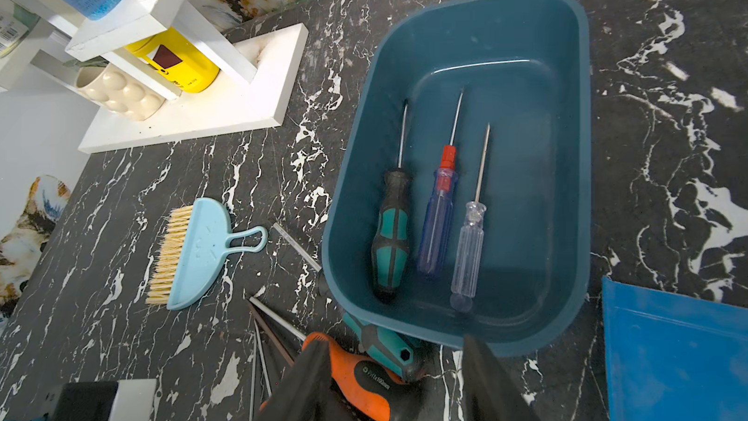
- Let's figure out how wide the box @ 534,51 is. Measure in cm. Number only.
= 16.7
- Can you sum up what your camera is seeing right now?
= Three screwdrivers lie in a blue bin on a table, with more tools, a small brush and a white shelf unit around it.
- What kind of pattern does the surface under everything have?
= It is dark with irregular white veins and patches, like marble.
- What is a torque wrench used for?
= It is used to tighten a nut or bolt to a specific torque.
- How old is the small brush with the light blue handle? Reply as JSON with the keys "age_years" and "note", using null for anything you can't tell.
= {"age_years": null, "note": "The brush's age can't be told from the photo."}
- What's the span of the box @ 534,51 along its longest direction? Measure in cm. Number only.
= 25.4
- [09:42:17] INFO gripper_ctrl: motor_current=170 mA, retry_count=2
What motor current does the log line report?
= 170 mA
